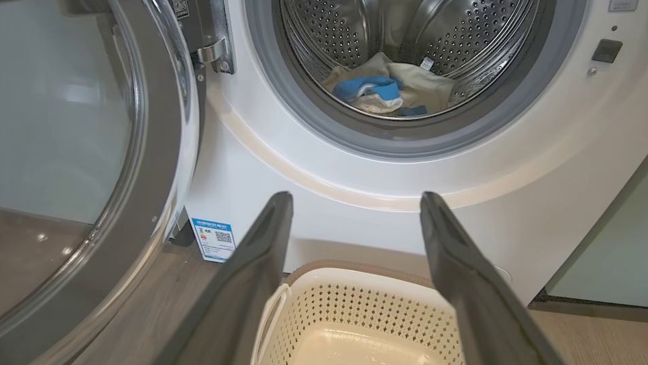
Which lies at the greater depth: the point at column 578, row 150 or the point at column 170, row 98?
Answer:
The point at column 578, row 150.
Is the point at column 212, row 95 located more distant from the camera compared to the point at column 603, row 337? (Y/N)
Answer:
N.
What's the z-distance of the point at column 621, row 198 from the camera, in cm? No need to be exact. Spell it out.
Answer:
Thirty-eight centimetres.
